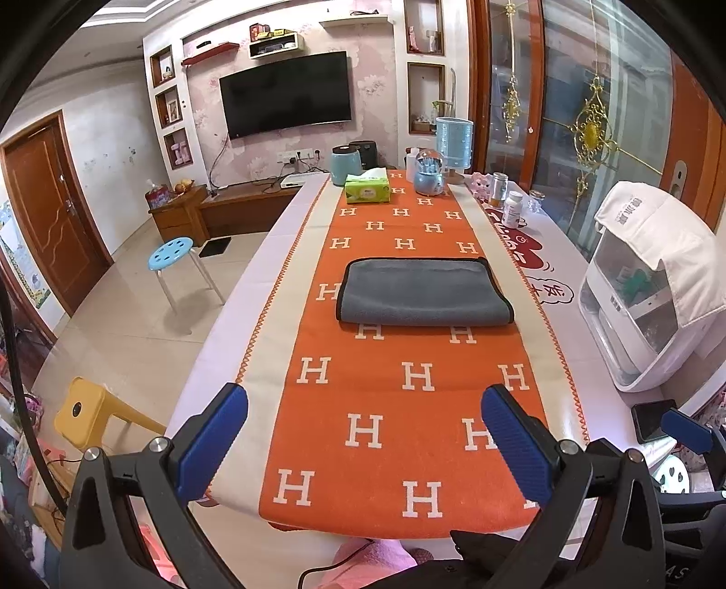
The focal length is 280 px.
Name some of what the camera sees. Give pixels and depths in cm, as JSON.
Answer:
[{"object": "orange table runner", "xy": [399, 407], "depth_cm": 35.0}, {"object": "towel", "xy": [424, 292], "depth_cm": 49.1}]

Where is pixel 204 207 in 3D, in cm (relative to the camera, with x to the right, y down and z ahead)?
(-140.9, -89.2, 211.0)

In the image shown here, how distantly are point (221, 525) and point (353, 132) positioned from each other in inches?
105.88

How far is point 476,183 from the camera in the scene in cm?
82.0

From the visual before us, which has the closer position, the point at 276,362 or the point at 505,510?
the point at 505,510

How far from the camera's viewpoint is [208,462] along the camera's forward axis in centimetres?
7.1

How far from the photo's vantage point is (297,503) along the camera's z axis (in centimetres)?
26.1

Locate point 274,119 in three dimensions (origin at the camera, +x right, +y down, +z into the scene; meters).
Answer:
(-0.730, -1.571, 1.876)

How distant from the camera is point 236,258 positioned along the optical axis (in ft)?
6.704

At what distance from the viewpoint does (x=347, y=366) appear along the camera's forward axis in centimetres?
40.4

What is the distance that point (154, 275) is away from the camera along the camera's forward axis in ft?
6.643

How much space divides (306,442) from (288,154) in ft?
8.017

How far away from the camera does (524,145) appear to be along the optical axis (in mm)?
856

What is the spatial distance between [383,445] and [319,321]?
9.26 inches

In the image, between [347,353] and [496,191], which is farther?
[496,191]

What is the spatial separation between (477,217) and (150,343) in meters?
1.946

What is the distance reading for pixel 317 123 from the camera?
191.0 cm

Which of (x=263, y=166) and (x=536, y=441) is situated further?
(x=263, y=166)
